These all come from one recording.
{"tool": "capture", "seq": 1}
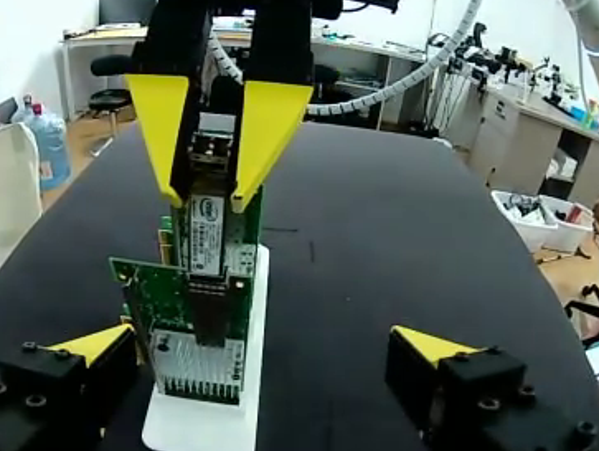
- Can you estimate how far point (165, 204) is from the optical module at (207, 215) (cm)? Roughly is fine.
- 34 cm
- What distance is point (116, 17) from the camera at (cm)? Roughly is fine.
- 242 cm
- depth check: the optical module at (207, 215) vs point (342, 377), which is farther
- Point (342, 377)
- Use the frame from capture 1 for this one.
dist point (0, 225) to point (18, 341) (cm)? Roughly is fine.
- 94 cm
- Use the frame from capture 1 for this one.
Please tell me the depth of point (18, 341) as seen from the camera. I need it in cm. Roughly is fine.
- 22 cm
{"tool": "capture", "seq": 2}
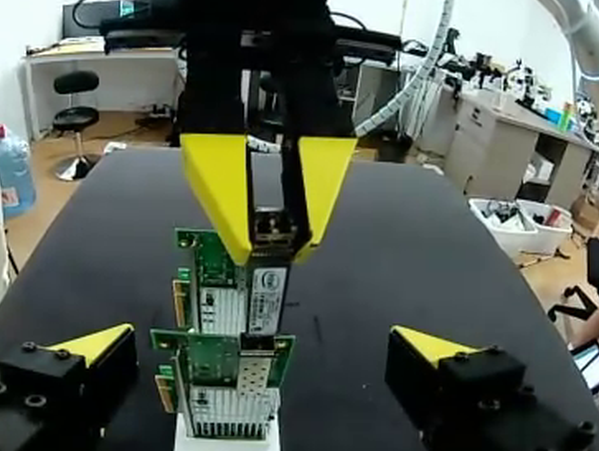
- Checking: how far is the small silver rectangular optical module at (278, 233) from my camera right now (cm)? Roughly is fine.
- 12 cm
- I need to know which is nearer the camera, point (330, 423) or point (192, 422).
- Point (192, 422)
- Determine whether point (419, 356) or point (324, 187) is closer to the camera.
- Point (419, 356)
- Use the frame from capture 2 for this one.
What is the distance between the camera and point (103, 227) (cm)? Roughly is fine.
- 41 cm
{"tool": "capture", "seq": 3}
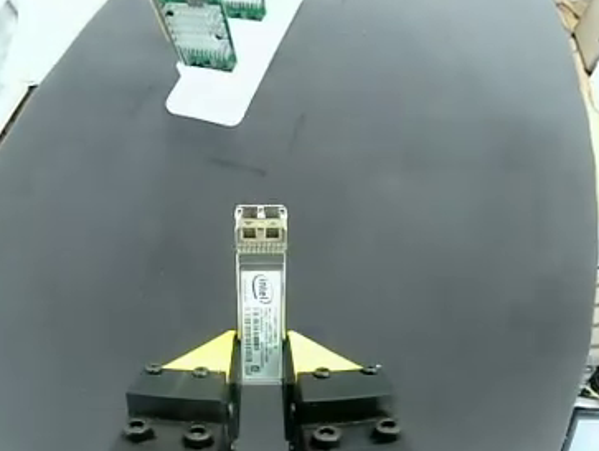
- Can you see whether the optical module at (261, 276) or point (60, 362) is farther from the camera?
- Point (60, 362)
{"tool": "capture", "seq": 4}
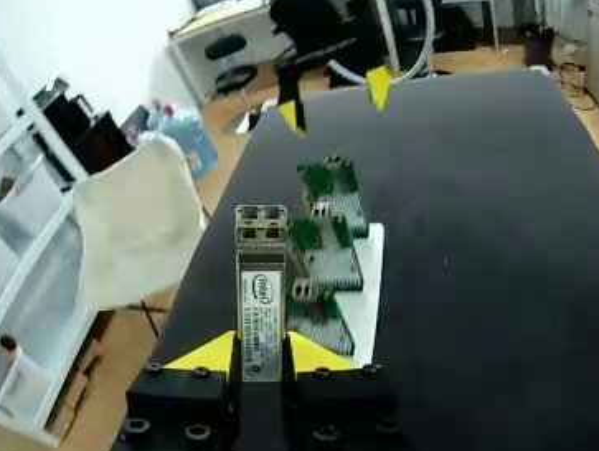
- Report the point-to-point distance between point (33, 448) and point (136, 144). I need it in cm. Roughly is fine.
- 183 cm
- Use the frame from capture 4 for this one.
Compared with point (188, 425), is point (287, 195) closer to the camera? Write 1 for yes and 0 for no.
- 0
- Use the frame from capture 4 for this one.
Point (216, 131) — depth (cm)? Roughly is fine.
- 255 cm
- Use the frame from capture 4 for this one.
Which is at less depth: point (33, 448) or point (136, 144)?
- Point (33, 448)
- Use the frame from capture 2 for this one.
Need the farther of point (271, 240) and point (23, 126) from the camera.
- Point (23, 126)
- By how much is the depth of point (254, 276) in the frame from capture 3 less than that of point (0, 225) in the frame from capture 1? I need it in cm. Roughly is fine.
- 73 cm
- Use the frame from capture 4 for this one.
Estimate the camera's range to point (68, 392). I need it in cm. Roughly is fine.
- 122 cm
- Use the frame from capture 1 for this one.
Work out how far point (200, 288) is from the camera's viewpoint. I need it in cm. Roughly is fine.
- 13 cm
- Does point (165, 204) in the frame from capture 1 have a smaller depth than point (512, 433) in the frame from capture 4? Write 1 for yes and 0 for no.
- 0
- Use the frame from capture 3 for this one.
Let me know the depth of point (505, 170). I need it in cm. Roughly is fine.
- 29 cm
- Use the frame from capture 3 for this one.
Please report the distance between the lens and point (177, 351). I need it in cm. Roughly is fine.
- 24 cm
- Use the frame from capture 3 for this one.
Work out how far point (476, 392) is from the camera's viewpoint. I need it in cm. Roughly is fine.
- 23 cm
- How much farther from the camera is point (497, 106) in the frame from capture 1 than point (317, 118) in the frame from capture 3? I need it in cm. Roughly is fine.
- 144 cm
